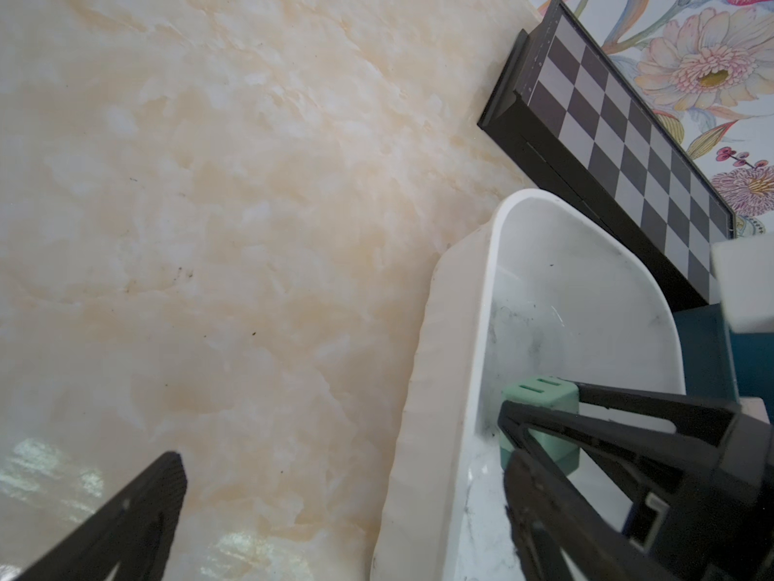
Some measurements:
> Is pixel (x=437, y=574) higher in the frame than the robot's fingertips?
No.
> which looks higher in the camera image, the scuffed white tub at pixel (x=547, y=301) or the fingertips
The scuffed white tub at pixel (x=547, y=301).
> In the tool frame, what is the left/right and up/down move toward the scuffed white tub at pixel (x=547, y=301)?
Right by 15.2 centimeters, down by 3.4 centimeters.
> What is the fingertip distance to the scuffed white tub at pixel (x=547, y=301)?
22.0 centimeters.
